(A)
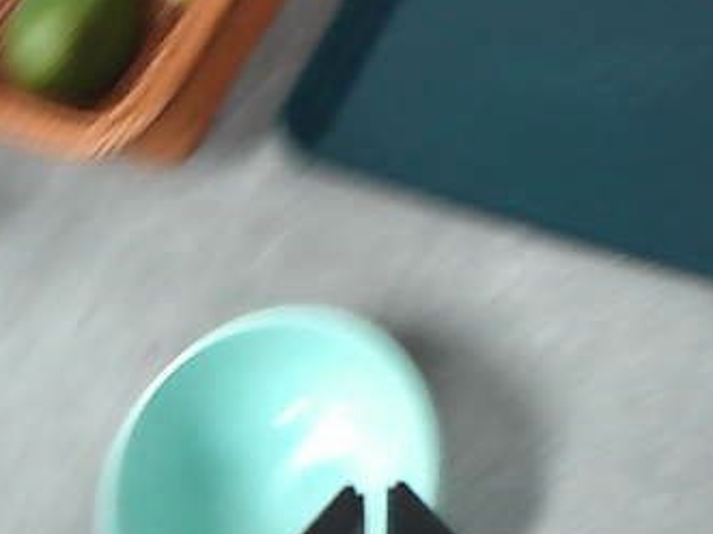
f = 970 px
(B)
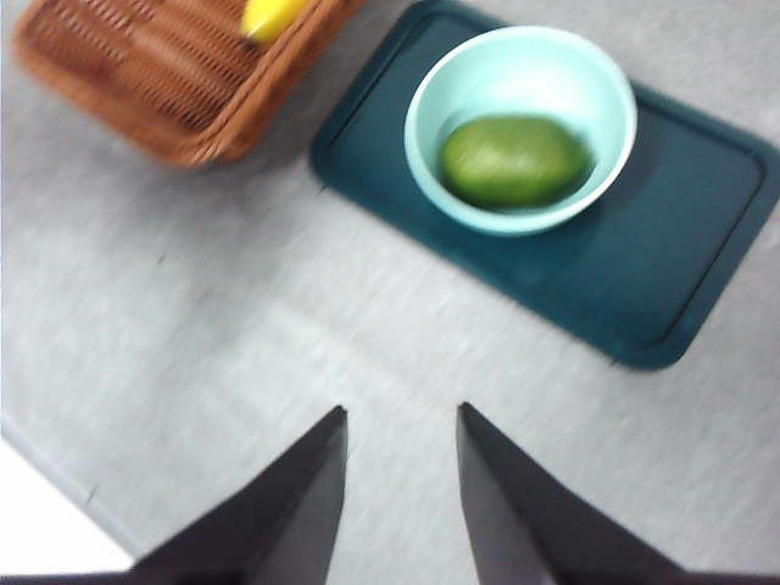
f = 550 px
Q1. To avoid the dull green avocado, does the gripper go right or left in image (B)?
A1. Left

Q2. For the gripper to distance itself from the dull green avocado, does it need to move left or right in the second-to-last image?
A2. Right

